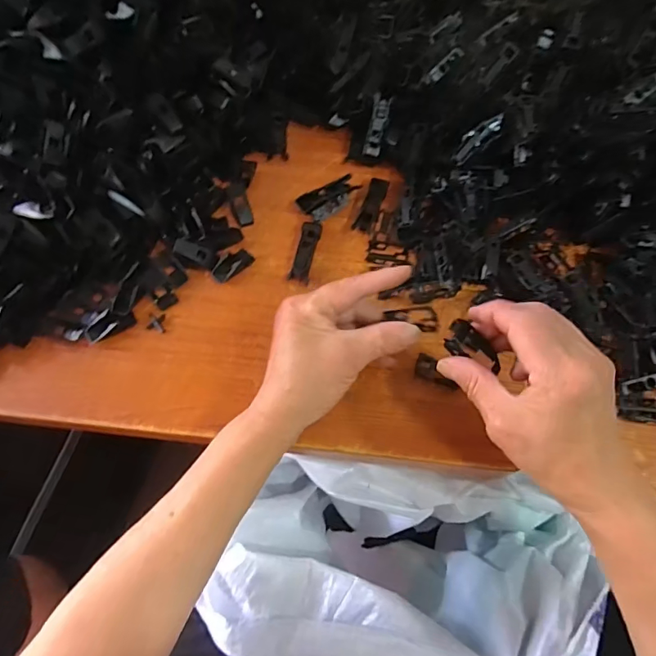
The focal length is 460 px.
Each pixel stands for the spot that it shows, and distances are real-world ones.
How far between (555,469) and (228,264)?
30.6 cm

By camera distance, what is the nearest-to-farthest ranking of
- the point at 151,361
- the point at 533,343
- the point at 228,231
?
the point at 533,343 → the point at 151,361 → the point at 228,231

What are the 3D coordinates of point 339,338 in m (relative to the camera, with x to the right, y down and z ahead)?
(0.008, 0.007, 0.324)

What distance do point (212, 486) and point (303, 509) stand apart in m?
0.174

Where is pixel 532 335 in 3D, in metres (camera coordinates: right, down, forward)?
(0.118, 0.005, 0.269)

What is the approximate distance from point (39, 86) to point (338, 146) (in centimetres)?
28.1

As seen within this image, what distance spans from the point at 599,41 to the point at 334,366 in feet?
1.204

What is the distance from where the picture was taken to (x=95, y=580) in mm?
288

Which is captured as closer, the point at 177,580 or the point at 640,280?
the point at 177,580

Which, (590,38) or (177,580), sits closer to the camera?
(177,580)

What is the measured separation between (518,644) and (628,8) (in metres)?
0.550

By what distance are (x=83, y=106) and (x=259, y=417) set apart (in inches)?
12.89

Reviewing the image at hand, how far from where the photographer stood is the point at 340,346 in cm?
32.2

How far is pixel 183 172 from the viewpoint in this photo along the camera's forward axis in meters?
0.447

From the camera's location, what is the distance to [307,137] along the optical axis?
1.671ft

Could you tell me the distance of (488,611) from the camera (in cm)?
40.7

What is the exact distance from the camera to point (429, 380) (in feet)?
1.261

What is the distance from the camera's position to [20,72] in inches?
15.64

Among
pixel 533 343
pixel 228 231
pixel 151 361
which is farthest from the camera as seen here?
pixel 228 231

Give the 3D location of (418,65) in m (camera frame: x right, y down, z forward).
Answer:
(0.089, -0.258, 0.457)

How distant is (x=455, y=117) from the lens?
440 mm

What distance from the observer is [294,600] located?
404mm
